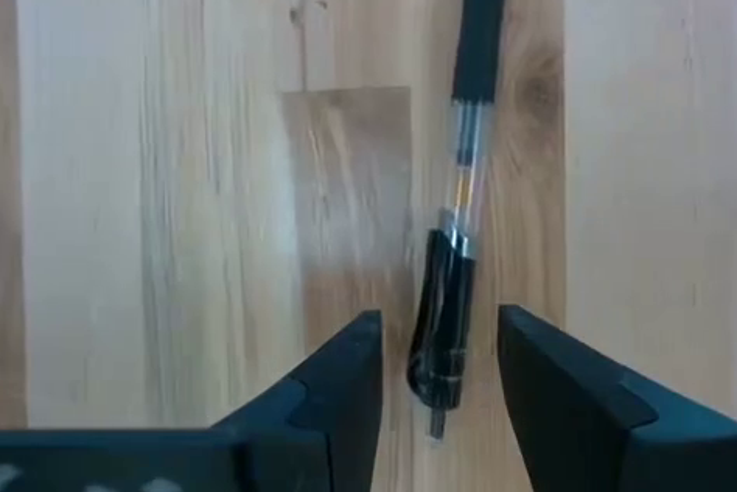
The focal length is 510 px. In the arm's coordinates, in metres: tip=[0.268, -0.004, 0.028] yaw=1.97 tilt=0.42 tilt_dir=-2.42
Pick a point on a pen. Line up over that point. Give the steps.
Pen: at (451, 248)
Spot straight below the gripper: (443, 315)
Gap right in the picture: about 0.001 m
Gap up in the picture: about 0.019 m
Picture right, in the arm's axes = (cos(yaw), sin(yaw)) = (cos(1.97), sin(1.97)) = (-0.389, 0.921)
Picture up, in the arm's axes = (-sin(yaw), cos(yaw)) = (-0.921, -0.389)
Move = gap right * picture right + gap up * picture up = 0.001 * (-0.389, 0.921) + 0.019 * (-0.921, -0.389) = (-0.018, -0.006) m
Target = tip + move = (0.268, -0.004) + (-0.018, -0.006) = (0.250, -0.010) m
Distance to move = sqrt((-0.018)^2 + (-0.006)^2) = 0.019 m
Already lined up (within 0.02 m)? 0.019 < 0.02, so yes
